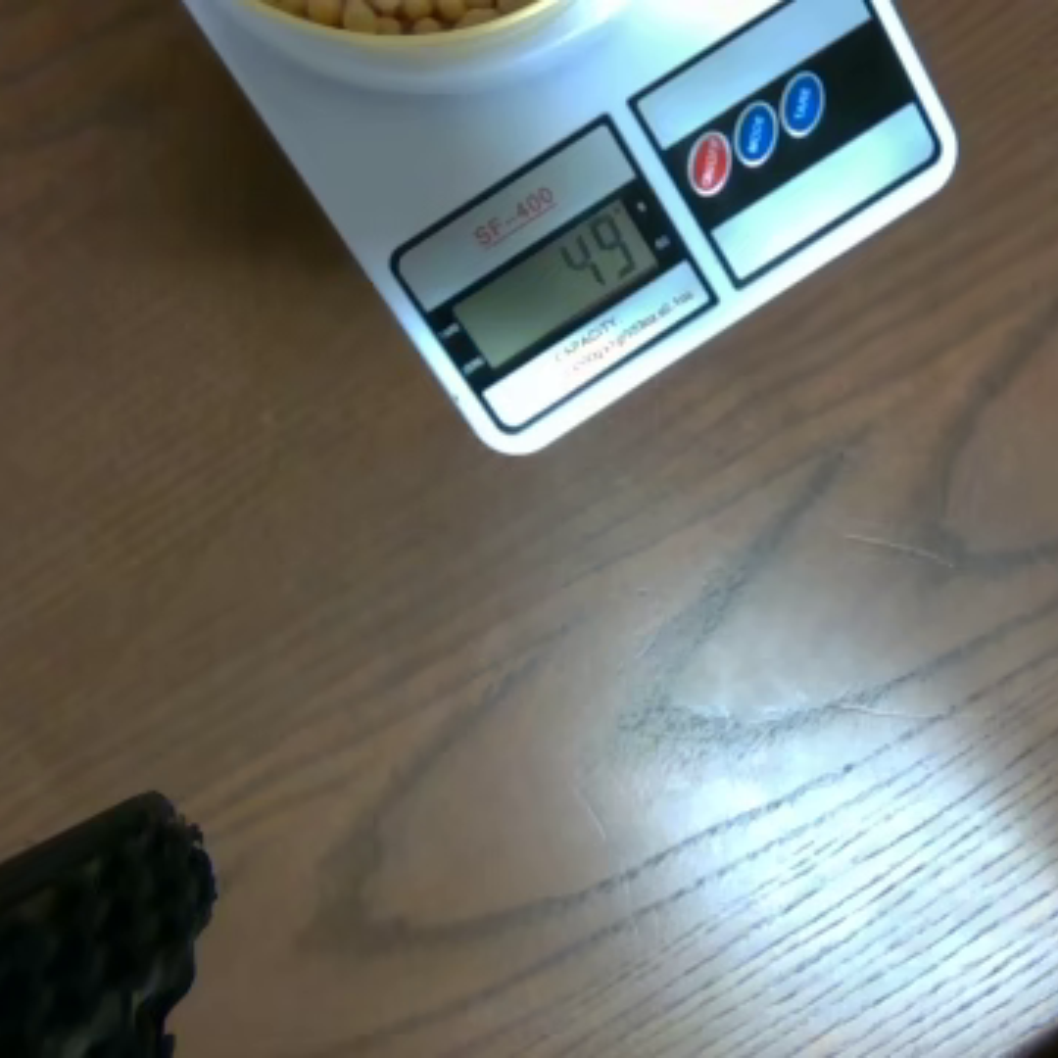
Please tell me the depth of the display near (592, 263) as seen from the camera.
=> 24.9 cm
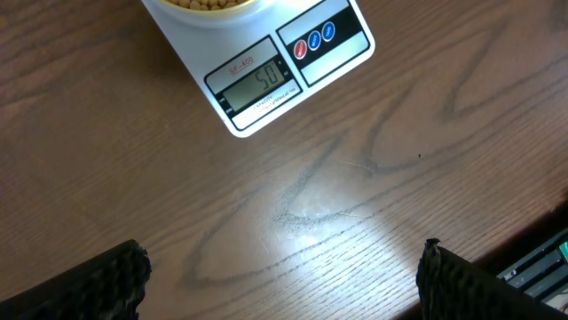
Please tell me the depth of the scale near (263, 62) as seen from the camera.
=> 24.4 cm
